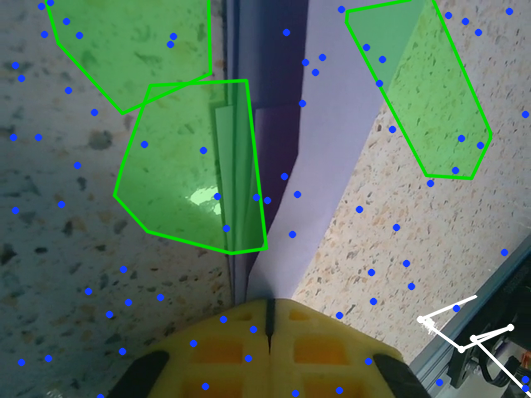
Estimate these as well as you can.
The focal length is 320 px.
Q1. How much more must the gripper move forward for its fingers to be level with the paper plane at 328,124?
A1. ~0.4 inches.

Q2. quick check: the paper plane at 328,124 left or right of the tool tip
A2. Right.

